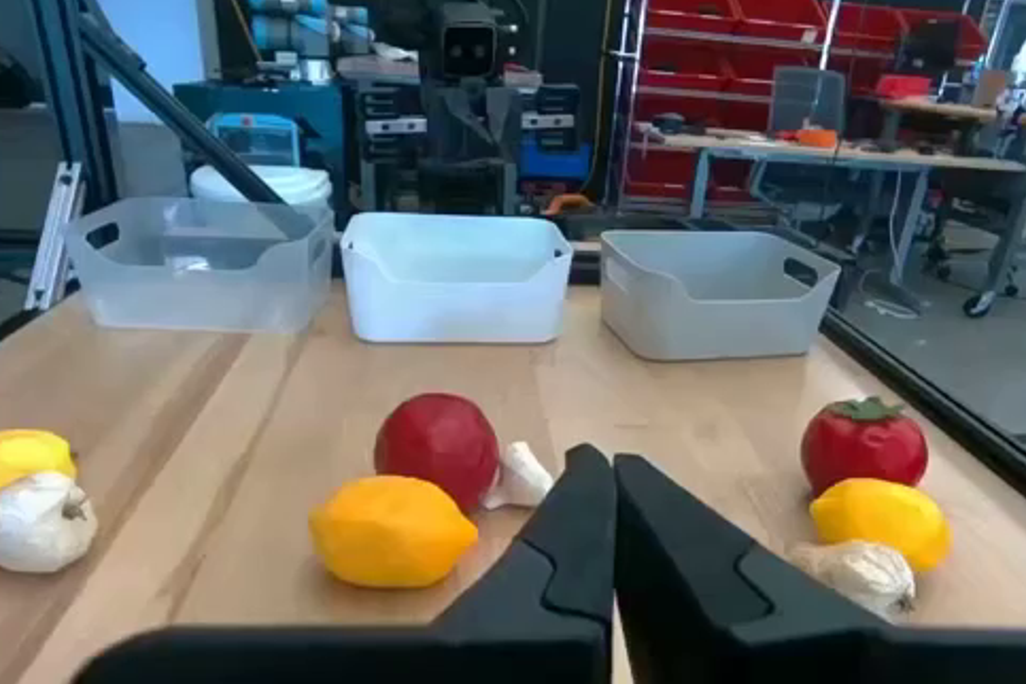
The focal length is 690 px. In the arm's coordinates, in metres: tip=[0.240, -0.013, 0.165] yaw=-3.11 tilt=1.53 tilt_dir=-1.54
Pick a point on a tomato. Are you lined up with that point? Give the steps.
Tomato: pixel (865, 442)
Where the gripper would land if lowered straight down: below the picture
Error right in the picture ≈ 0.175 m
Error up in the picture ≈ 0.250 m
Picture right, in the arm's axes = (cos(yaw), sin(yaw)) = (cos(-3.11), sin(-3.11)) = (-1.000, -0.032)
Picture up, in the arm's axes = (-sin(yaw), cos(yaw)) = (0.032, -1.000)
Move = error right × picture right + error up × picture up = 0.175 × (-1.000, -0.032) + 0.250 × (0.032, -1.000) = (-0.167, -0.256) m
Target = tip + move = (0.240, -0.013) + (-0.167, -0.256) = (0.073, -0.269) m
Distance to move = √((-0.167)² + (-0.256)²) = 0.306 m
Lined up (within 0.02 m)? 0.306 ≥ 0.02, so no
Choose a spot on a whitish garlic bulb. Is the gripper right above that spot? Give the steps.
Whitish garlic bulb: pixel (525, 485)
Where the gripper would land if lowered straight down: below the picture
Error right in the picture ≈ -0.019 m
Error up in the picture ≈ 0.232 m
Picture right, in the arm's axes = (cos(yaw), sin(yaw)) = (cos(-3.11), sin(-3.11)) = (-1.000, -0.032)
Picture up, in the arm's axes = (-sin(yaw), cos(yaw)) = (0.032, -1.000)
Move = error right × picture right + error up × picture up = -0.019 × (-1.000, -0.032) + 0.232 × (0.032, -1.000) = (0.026, -0.231) m
Target = tip + move = (0.240, -0.013) + (0.026, -0.231) = (0.266, -0.244) m
Distance to move = √(0.026² + (-0.231)²) = 0.232 m
Lined up (within 0.02 m)? 0.232 ≥ 0.02, so no
